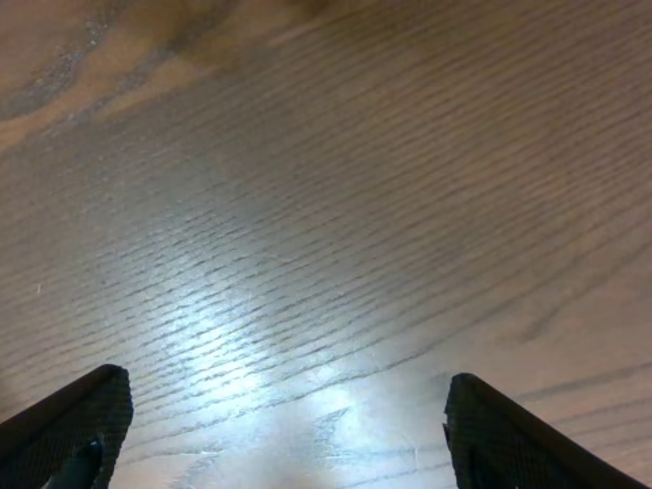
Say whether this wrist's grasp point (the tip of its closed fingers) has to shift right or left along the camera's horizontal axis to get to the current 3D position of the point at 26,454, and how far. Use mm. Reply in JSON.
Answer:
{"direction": "left", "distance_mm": 32}

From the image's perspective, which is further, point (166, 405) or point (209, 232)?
point (166, 405)

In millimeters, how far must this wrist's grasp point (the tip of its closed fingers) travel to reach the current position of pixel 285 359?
131

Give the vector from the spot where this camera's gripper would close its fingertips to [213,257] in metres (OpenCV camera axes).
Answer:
(-0.043, -0.029, 0.106)

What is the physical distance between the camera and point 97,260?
193 millimetres

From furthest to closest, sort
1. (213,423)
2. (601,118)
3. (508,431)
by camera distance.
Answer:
1. (213,423)
2. (601,118)
3. (508,431)

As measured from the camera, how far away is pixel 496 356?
0.784 feet

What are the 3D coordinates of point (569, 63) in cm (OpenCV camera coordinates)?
(10.2, -7.6, 19.4)

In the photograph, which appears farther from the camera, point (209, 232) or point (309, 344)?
point (309, 344)

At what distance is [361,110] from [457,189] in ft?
0.187

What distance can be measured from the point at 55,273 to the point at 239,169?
0.099 meters

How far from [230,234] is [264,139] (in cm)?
4.5

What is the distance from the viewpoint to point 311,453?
24.5cm

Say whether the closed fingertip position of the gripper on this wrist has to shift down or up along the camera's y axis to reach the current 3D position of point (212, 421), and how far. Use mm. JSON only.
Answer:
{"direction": "down", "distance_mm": 60}

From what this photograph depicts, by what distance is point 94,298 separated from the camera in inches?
7.81

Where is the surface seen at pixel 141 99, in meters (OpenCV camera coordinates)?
(-0.076, -0.059, 0.174)

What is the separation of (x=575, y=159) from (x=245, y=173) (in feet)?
0.487

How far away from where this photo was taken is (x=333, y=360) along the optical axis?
0.227 meters

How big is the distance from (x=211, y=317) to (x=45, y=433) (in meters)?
0.150

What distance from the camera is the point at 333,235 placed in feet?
0.671

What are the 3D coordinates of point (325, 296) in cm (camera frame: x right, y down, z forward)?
(-0.1, 2.5, 21.4)

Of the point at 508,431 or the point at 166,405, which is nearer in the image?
the point at 508,431

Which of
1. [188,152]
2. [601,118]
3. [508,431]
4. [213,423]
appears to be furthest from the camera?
[213,423]

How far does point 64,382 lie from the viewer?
21.1 centimetres

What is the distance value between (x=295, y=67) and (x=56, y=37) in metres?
0.095

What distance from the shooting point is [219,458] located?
0.783 ft

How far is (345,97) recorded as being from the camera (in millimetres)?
185
